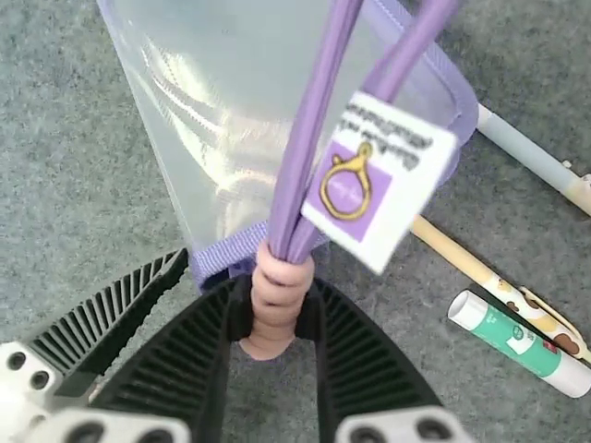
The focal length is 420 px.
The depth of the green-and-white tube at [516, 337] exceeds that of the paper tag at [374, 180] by 14.4 centimeters.
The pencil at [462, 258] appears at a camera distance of 24.1 centimeters.
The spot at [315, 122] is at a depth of 10.2 centimeters.
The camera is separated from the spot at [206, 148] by 26.5 centimeters.
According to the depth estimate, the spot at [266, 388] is 27.0 centimeters from the camera.
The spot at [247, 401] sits 27.3 centimeters from the camera.
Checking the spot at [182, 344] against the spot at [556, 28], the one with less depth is the spot at [182, 344].
